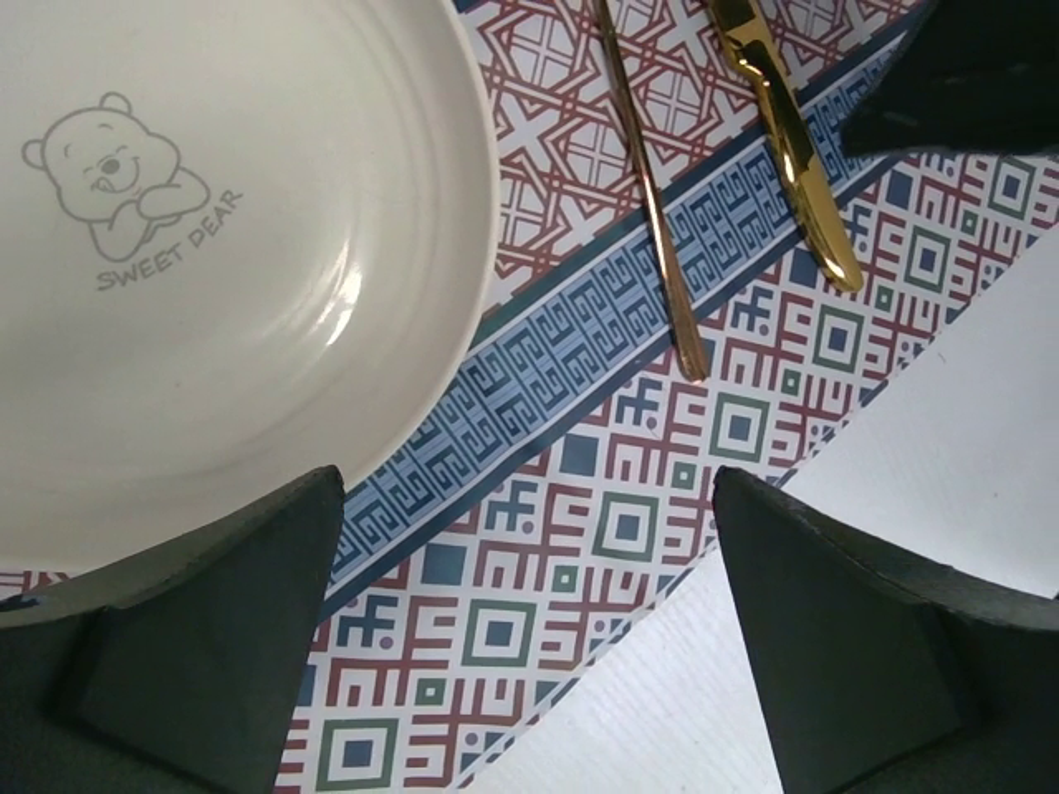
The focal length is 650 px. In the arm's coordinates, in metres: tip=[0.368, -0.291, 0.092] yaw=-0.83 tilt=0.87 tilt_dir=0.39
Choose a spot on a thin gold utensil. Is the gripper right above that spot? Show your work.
Thin gold utensil: pixel (692, 363)
Spot straight below the gripper: (444, 440)
Error right in the image ≈ 0.098 m
Error up in the image ≈ 0.026 m
Image right, in the arm's axes = (cos(yaw), sin(yaw)) = (cos(-0.83), sin(-0.83)) = (0.675, -0.738)
Image up, in the arm's axes = (-sin(yaw), cos(yaw)) = (0.738, 0.675)
Move = error right × image right + error up × image up = 0.098 × (0.675, -0.738) + 0.026 × (0.738, 0.675) = (0.085, -0.055) m
Goal = tip + move = (0.368, -0.291) + (0.085, -0.055) = (0.453, -0.346) m
Distance to move = √(0.085² + (-0.055)²) = 0.101 m
Lined up (within 0.02 m)? 0.101 ≥ 0.02, so no
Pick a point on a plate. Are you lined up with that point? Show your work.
Plate: pixel (249, 186)
Spot straight below the gripper: (444, 440)
Error right in the image ≈ -0.059 m
Error up in the image ≈ 0.078 m
Image right, in the arm's axes = (cos(yaw), sin(yaw)) = (cos(-0.83), sin(-0.83)) = (0.675, -0.738)
Image up, in the arm's axes = (-sin(yaw), cos(yaw)) = (0.738, 0.675)
Move = error right × image right + error up × image up = -0.059 × (0.675, -0.738) + 0.078 × (0.738, 0.675) = (0.018, 0.096) m
Goal = tip + move = (0.368, -0.291) + (0.018, 0.096) = (0.386, -0.195) m
Distance to move = √(0.018² + 0.096²) = 0.098 m
Lined up (within 0.02 m)? 0.098 ≥ 0.02, so no
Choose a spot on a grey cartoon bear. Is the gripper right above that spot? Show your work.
Grey cartoon bear: pixel (119, 177)
Spot straight below the gripper: (444, 440)
Error right in the image ≈ -0.091 m
Error up in the image ≈ 0.077 m
Image right, in the arm's axes = (cos(yaw), sin(yaw)) = (cos(-0.83), sin(-0.83)) = (0.675, -0.738)
Image up, in the arm's axes = (-sin(yaw), cos(yaw)) = (0.738, 0.675)
Move = error right × image right + error up × image up = -0.091 × (0.675, -0.738) + 0.077 × (0.738, 0.675) = (-0.005, 0.119) m
Goal = tip + move = (0.368, -0.291) + (-0.005, 0.119) = (0.363, -0.172) m
Distance to move = √((-0.005)² + 0.119²) = 0.119 m
Lined up (within 0.02 m)? 0.119 ≥ 0.02, so no
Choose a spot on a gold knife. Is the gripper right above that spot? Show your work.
Gold knife: pixel (748, 45)
Spot straight below the gripper: (444, 440)
Error right in the image ≈ 0.116 m
Error up in the image ≈ 0.145 m
Image right, in the arm's axes = (cos(yaw), sin(yaw)) = (cos(-0.83), sin(-0.83)) = (0.675, -0.738)
Image up, in the arm's axes = (-sin(yaw), cos(yaw)) = (0.738, 0.675)
Move = error right × image right + error up × image up = 0.116 × (0.675, -0.738) + 0.145 × (0.738, 0.675) = (0.185, 0.012) m
Goal = tip + move = (0.368, -0.291) + (0.185, 0.012) = (0.553, -0.279) m
Distance to move = √(0.185² + 0.012²) = 0.185 m
Lined up (within 0.02 m)? 0.185 ≥ 0.02, so no
